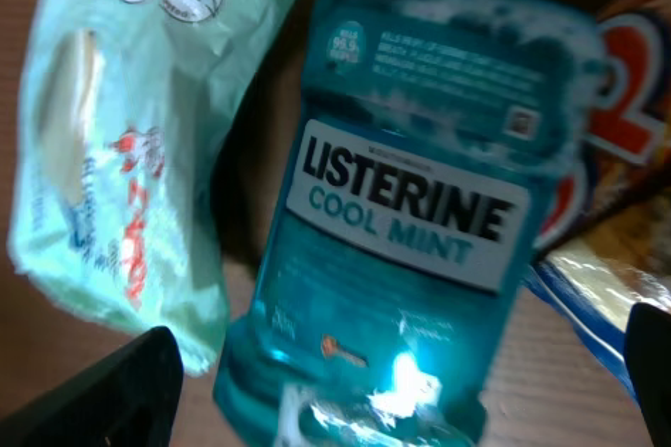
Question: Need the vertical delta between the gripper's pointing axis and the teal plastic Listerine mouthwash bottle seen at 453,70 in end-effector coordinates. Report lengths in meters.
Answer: up 0.054m

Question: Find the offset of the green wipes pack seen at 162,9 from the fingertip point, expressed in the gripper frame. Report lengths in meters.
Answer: left 0.053m, up 0.065m and forward 0.043m

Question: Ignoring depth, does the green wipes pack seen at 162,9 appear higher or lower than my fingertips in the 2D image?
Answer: higher

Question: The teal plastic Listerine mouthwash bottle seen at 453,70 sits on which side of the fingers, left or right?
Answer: right

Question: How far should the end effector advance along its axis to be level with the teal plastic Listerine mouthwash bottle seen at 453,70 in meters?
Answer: 0.024m

